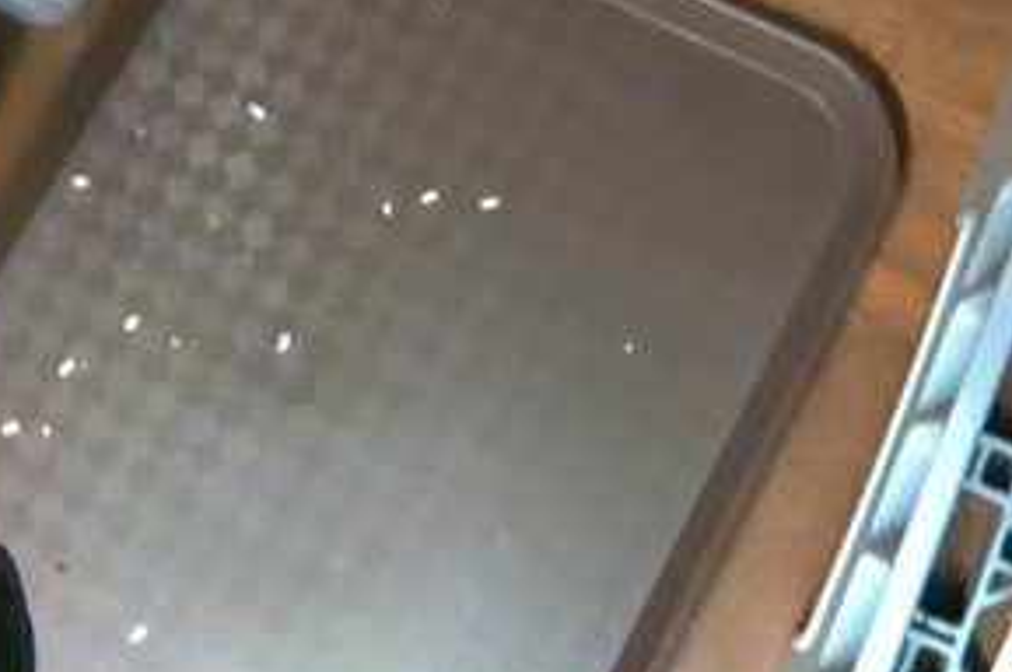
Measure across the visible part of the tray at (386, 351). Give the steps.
Physical size: about 28.4 cm
Edge pixels: (22, 236), (695, 596)
Size in pixels = sqrt((695 - 22)^2 + (596 - 236)^2) = 763 px
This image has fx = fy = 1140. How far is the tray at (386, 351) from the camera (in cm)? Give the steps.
Depth = focal length * physical size / size in pixels = 1140 * 28.4 / 763 = 42.4 cm
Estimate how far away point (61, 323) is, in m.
0.423
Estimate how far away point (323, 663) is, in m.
0.390
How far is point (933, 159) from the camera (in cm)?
41.1
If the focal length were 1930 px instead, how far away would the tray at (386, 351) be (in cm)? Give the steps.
Depth = focal length * physical size / size in pixels = 1930 * 28.4 / 763 = 71.8 cm
